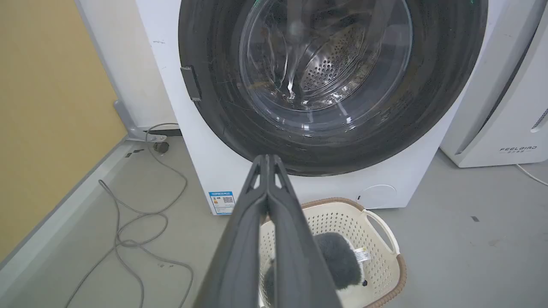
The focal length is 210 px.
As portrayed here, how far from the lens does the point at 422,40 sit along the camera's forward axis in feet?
1.084

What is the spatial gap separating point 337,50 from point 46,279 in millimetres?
999

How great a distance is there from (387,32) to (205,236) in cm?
69.7

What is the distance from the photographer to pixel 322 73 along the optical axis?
0.452 m

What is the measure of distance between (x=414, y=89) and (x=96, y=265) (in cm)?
92.7

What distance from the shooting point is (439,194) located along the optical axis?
69.8cm

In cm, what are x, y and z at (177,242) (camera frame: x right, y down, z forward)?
(-28.7, 28.8, 63.7)

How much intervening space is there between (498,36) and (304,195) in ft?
2.446

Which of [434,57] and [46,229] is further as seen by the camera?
[46,229]

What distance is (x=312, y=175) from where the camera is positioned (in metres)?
0.490

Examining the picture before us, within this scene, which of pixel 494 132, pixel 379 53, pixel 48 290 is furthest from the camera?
pixel 494 132

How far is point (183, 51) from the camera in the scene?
33.9 cm

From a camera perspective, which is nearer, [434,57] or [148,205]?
[434,57]

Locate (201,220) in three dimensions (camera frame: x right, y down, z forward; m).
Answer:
(-0.235, 0.237, 0.696)

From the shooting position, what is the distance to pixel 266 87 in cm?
44.7

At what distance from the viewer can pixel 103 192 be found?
0.837 meters

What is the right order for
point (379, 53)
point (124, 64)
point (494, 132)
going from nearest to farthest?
point (379, 53)
point (494, 132)
point (124, 64)

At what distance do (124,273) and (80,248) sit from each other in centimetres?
21.2

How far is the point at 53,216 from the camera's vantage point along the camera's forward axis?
68.5cm

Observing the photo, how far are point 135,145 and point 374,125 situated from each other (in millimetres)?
1128

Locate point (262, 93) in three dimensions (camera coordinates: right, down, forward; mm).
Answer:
(-19, -118, 448)

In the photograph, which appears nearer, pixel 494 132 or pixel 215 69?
pixel 215 69

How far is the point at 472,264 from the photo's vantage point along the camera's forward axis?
0.514 metres
